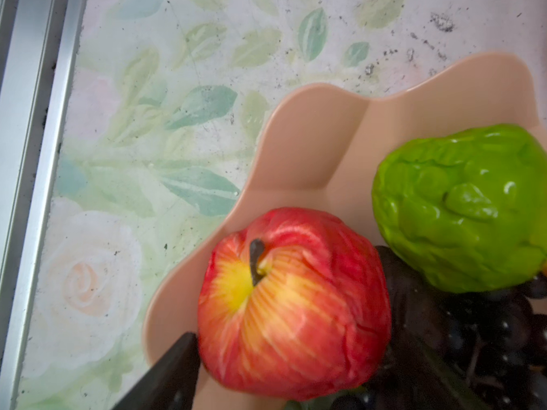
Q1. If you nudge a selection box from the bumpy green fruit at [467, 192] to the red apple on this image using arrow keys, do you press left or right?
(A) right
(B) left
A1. B

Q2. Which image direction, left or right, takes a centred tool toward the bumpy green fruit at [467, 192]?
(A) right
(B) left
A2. A

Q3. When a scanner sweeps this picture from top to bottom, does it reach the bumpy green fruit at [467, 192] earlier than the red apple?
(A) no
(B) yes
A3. B

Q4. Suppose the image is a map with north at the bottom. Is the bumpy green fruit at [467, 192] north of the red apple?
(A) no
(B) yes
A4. A

